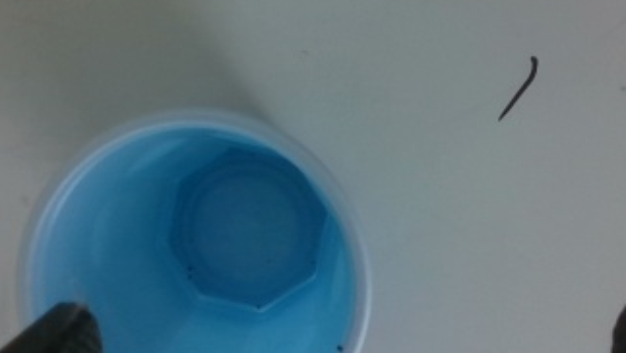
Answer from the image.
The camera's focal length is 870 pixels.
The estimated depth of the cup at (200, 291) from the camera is 250 millimeters.
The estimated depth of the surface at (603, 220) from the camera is 242 millimeters.
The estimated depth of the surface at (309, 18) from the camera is 244 millimeters.
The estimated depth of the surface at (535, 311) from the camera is 245 millimeters.
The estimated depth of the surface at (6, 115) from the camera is 250 millimeters.
